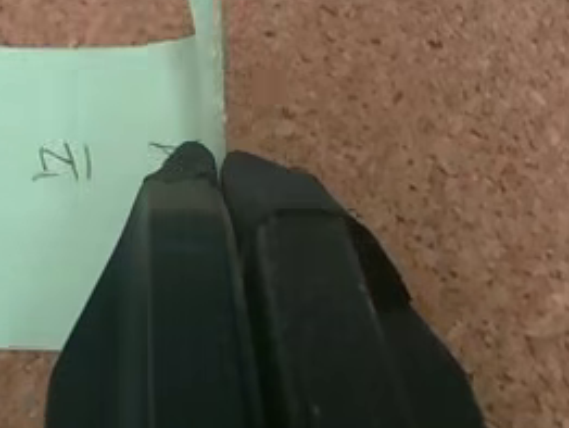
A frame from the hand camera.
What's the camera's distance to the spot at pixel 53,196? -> Approx. 0.113 m
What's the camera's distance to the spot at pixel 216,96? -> Approx. 0.124 m
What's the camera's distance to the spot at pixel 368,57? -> Approx. 0.128 m
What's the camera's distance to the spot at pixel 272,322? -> Approx. 0.067 m
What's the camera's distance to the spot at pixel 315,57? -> Approx. 0.128 m
